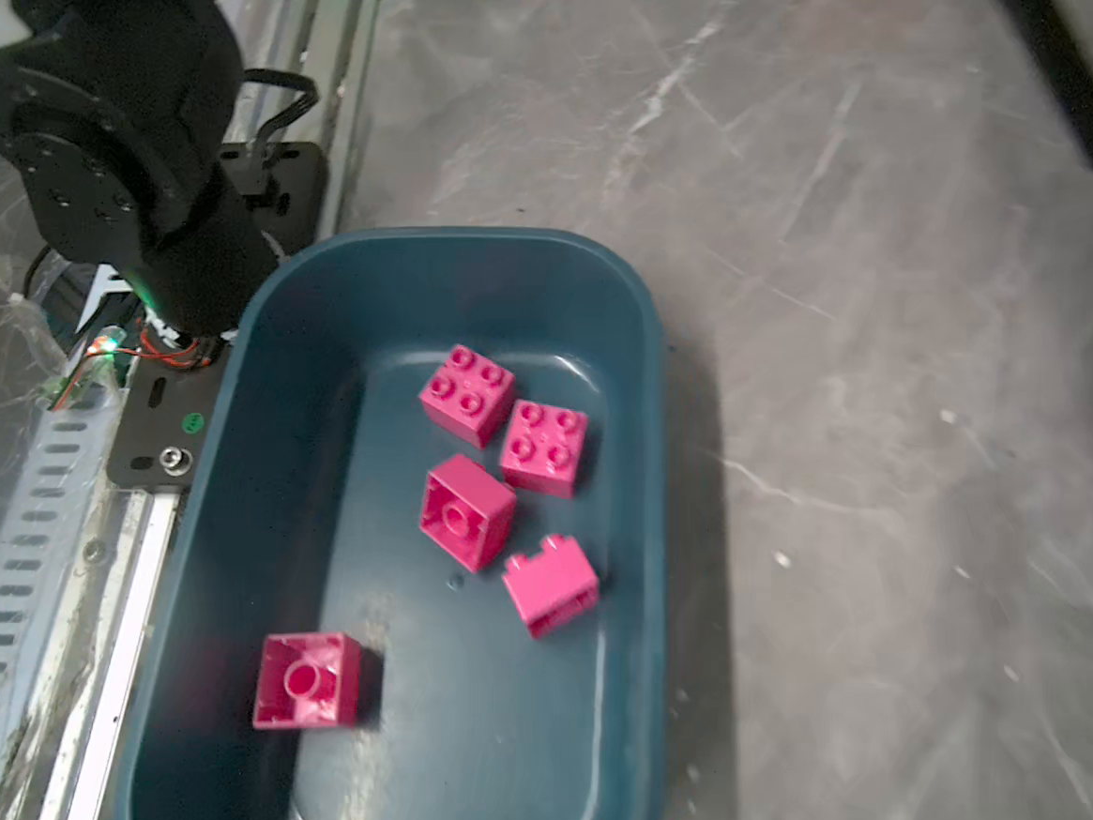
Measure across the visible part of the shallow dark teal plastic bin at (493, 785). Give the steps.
True size ~ 16.9 cm
Edge pixels: (161, 599), (664, 616)
Apparent size = sqrt((664 - 161)**2 + (616 - 599)**2) = 503 px
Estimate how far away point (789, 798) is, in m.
0.240
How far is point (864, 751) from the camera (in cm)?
24.4
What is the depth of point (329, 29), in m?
0.421
